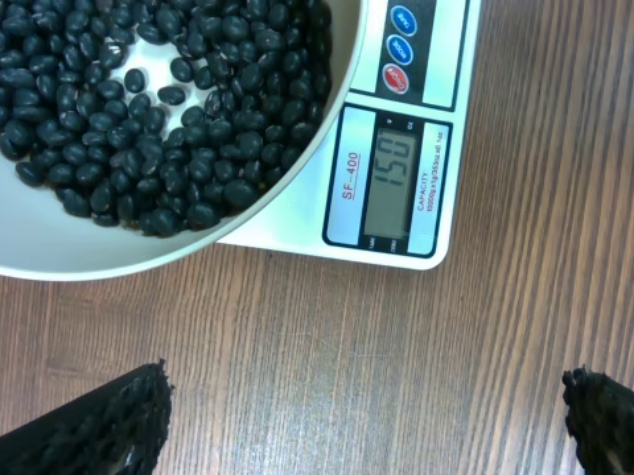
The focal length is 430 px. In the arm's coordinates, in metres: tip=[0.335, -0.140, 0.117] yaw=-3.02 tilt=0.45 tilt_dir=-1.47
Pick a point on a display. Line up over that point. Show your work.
Display: at (387, 211)
Going straight down, the gripper lands at: (375, 303)
Error right in the picture ≈ 0.006 m
Error up in the picture ≈ 0.047 m
Picture right, in the arm's axes = (cos(yaw), sin(yaw)) = (cos(-3.02), sin(-3.02)) = (-0.993, -0.121)
Picture up, in the arm's axes = (-sin(yaw), cos(yaw)) = (0.121, -0.993)
Move = error right × picture right + error up × picture up = 0.006 × (-0.993, -0.121) + 0.047 × (0.121, -0.993) = (0.000, -0.047) m
New position = tip + move = (0.335, -0.140) + (0.000, -0.047) = (0.335, -0.187) m
Distance to move = √(0.000² + (-0.047)²) = 0.047 m
Lined up before the move (within 0.02 m)? 0.047 ≥ 0.02, so no
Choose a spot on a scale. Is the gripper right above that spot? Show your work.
Scale: at (361, 210)
Going straight down, the gripper lands at: (375, 303)
Error right in the picture ≈ -0.007 m
Error up in the picture ≈ 0.047 m
Picture right, in the arm's axes = (cos(yaw), sin(yaw)) = (cos(-3.02), sin(-3.02)) = (-0.993, -0.121)
Picture up, in the arm's axes = (-sin(yaw), cos(yaw)) = (0.121, -0.993)
Move = error right × picture right + error up × picture up = -0.007 × (-0.993, -0.121) + 0.047 × (0.121, -0.993) = (0.013, -0.046) m
New position = tip + move = (0.335, -0.140) + (0.013, -0.046) = (0.348, -0.186) m
Distance to move = √(0.013² + (-0.046)²) = 0.048 m
Lined up (within 0.02 m)? 0.048 ≥ 0.02, so no
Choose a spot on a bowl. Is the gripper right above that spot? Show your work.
Bowl: at (21, 239)
Going straight down, the gripper lands at: (375, 303)
Error right in the picture ≈ -0.114 m
Error up in the picture ≈ 0.033 m
Picture right, in the arm's axes = (cos(yaw), sin(yaw)) = (cos(-3.02), sin(-3.02)) = (-0.993, -0.121)
Picture up, in the arm's axes = (-sin(yaw), cos(yaw)) = (0.121, -0.993)
Move = error right × picture right + error up × picture up = -0.114 × (-0.993, -0.121) + 0.033 × (0.121, -0.993) = (0.117, -0.019) m
New position = tip + move = (0.335, -0.140) + (0.117, -0.019) = (0.452, -0.159) m
Distance to move = √(0.117² + (-0.019)²) = 0.119 m
Lined up (within 0.02 m)? 0.119 ≥ 0.02, so no
